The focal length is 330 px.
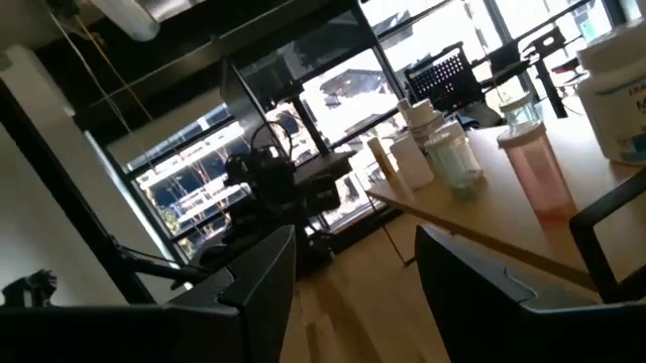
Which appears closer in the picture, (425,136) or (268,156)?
(425,136)

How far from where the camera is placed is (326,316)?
0.54 metres

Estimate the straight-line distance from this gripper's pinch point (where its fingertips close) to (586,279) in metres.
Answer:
0.12

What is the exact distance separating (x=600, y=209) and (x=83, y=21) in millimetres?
3407

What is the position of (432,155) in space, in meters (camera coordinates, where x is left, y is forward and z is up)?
(-0.093, 0.296, 0.024)

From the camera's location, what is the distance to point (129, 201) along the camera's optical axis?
9.853ft

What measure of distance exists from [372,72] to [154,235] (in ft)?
9.08

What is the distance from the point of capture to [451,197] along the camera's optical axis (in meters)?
0.32

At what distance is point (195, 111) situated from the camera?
124.54 inches

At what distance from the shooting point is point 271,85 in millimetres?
3359

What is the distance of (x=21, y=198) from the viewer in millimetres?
2546

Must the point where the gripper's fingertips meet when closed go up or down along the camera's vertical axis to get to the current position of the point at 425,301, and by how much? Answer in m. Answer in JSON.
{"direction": "down", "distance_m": 0.143}

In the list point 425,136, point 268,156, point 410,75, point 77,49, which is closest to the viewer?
point 425,136

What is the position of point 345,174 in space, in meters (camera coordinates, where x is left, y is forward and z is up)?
(-0.055, 1.161, 0.026)

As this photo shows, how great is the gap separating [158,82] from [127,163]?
0.82 meters

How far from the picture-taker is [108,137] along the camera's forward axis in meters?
3.00

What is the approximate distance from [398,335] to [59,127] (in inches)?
132.08

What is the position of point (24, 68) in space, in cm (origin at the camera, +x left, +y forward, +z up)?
(244.9, 259.2, 91.5)

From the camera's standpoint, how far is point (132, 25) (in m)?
2.06

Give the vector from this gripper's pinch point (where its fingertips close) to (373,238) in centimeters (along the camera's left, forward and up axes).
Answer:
(-8.7, 62.1, -10.7)

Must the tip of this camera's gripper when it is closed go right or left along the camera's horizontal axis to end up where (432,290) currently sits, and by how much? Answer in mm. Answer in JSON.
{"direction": "right", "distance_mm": 18}

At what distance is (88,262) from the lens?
2.82m

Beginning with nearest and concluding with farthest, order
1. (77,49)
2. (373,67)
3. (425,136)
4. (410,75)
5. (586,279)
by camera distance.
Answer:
1. (586,279)
2. (425,136)
3. (410,75)
4. (77,49)
5. (373,67)

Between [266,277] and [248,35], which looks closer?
[266,277]

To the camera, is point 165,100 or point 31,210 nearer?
point 31,210

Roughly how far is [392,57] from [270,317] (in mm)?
3687

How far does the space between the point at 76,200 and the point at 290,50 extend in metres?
3.02
